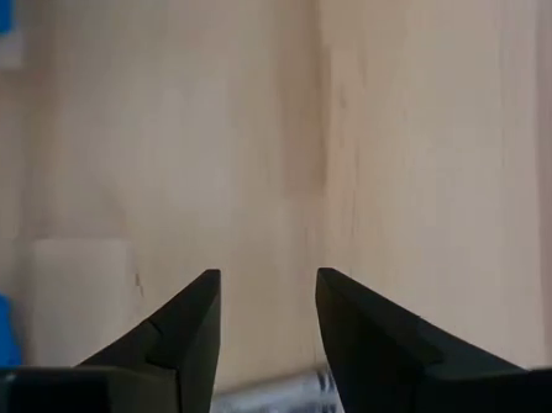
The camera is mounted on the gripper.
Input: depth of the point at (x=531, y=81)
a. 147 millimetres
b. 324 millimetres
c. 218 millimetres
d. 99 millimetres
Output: c.
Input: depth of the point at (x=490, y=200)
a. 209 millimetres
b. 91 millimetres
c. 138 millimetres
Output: a.
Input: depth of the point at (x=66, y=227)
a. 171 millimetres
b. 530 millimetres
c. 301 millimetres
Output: a.
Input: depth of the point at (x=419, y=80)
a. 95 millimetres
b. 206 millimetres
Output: b.
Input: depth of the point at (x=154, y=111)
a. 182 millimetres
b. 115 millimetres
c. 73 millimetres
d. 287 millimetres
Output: a.
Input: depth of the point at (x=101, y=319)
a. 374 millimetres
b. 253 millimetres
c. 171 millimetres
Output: c.
